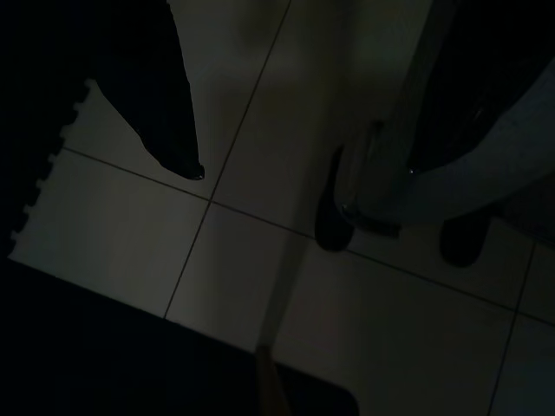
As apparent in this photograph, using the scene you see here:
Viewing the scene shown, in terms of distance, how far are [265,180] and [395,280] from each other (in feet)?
0.98

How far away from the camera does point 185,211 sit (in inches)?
26.13

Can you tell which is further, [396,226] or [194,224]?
[194,224]

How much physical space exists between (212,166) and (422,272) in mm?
436

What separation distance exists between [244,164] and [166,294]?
0.29 metres

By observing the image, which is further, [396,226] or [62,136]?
[62,136]

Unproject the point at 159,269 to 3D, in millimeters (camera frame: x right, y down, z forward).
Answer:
(-224, 107, 655)

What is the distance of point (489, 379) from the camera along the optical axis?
1.949 ft

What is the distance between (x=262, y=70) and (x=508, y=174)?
1.961 feet

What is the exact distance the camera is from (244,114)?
673mm

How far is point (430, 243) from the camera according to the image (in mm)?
620

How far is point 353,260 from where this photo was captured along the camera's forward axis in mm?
628

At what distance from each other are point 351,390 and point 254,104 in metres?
0.56

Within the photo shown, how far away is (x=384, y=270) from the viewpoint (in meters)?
0.62

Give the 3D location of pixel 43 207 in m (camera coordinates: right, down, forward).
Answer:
(-0.471, -0.012, 0.691)

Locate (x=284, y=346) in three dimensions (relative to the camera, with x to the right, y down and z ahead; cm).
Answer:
(1.2, 23.9, 62.2)

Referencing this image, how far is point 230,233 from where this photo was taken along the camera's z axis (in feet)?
2.14

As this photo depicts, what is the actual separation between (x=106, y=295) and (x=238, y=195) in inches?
12.60

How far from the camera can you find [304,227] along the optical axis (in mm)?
642

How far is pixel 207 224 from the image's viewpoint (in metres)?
0.66
